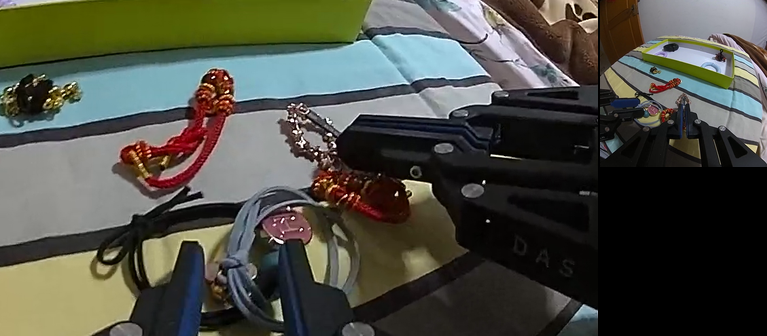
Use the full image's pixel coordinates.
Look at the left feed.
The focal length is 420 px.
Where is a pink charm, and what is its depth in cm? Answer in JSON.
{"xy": [290, 225], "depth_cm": 14.3}
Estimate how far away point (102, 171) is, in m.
0.151
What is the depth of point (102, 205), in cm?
14.1
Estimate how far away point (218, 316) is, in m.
0.120
